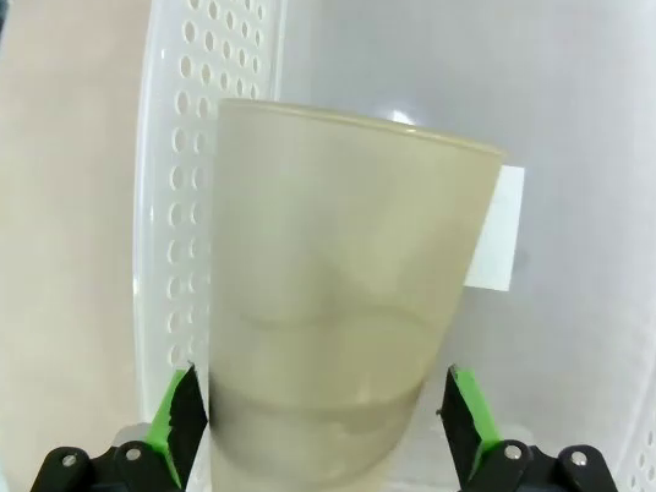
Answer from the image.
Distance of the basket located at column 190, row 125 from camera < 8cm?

Nope.

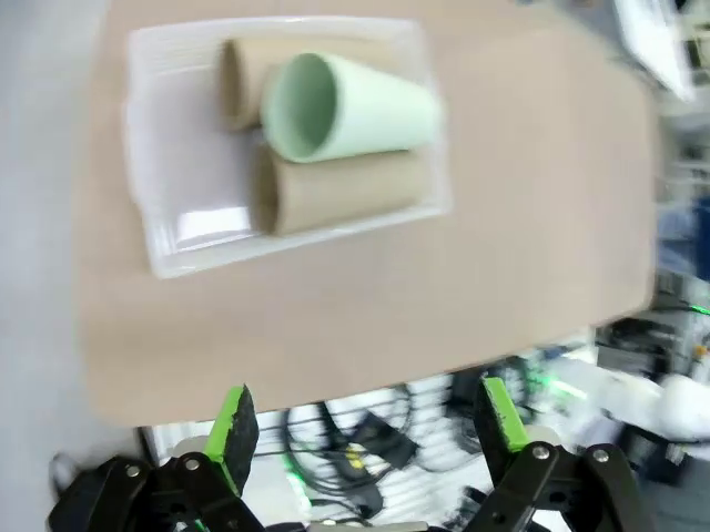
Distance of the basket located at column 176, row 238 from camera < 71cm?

Yep.

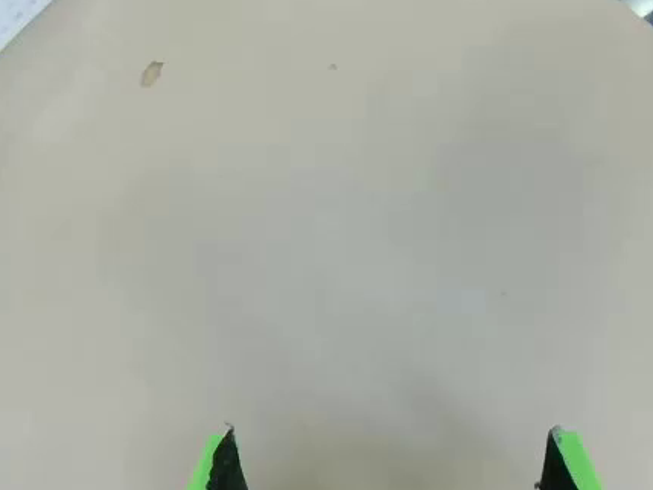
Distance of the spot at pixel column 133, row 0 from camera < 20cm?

Nope.

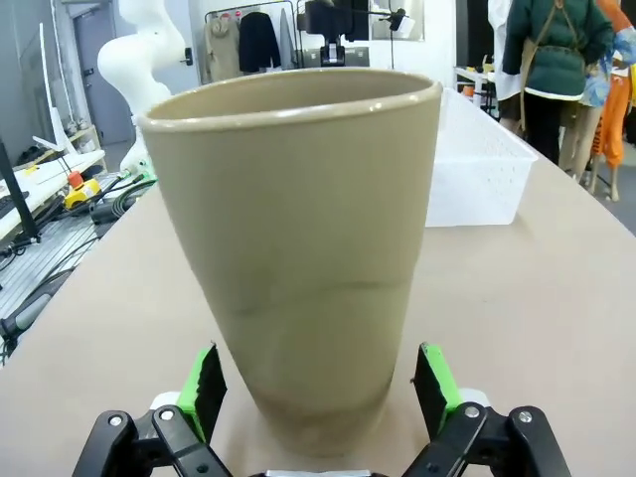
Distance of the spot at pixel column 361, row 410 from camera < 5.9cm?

Nope.

